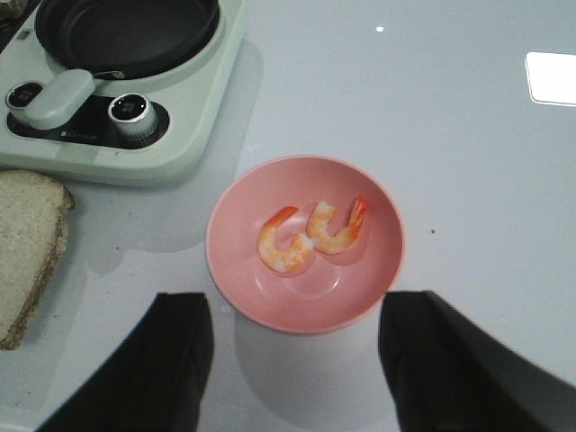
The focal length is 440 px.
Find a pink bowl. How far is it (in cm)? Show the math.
Pixel: (335, 290)
Edge pixels: (206, 244), (403, 244)
Size in pixels = 403 - 206 = 197 px
Real size ≈ 13.3 cm
Depth = focal length × real size / size in pixels = 440 × 13.3 / 197 = 29.7 cm
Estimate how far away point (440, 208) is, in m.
0.372
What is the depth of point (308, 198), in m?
0.352
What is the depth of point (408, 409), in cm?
9.2
